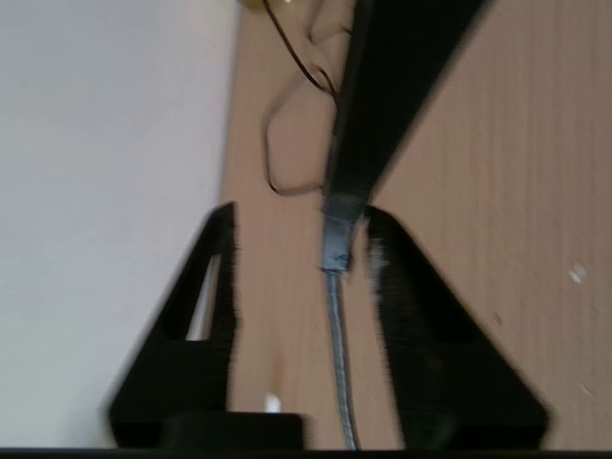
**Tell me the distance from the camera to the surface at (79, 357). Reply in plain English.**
The depth is 37.8 centimeters.

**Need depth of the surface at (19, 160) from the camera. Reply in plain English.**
It's roughly 33.6 centimeters from the lens.

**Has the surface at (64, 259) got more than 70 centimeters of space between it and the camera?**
Nope.

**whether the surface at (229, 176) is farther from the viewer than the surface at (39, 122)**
Yep.

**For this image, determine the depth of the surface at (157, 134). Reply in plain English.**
Estimated at 46.1 centimeters.

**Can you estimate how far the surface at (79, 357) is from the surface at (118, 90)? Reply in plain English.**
approx 27.3 centimeters

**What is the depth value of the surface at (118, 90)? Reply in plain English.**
41.9 centimeters or so.

